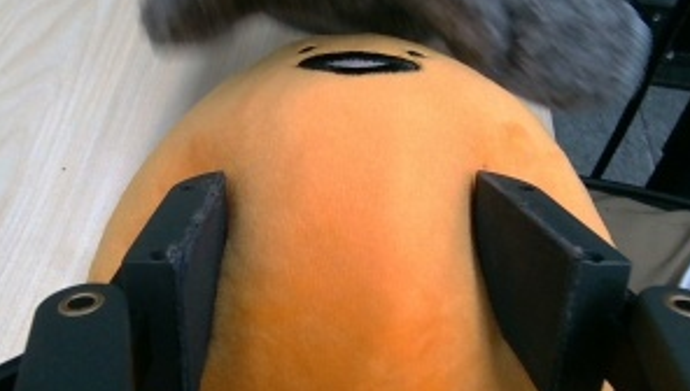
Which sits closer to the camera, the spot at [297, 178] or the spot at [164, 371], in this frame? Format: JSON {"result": "spot at [164, 371]"}
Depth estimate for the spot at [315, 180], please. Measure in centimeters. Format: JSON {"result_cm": 8.8}
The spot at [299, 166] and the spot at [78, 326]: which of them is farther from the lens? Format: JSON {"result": "spot at [299, 166]"}
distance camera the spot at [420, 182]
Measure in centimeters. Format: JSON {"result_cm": 9.0}
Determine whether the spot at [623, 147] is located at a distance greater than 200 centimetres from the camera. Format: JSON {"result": false}
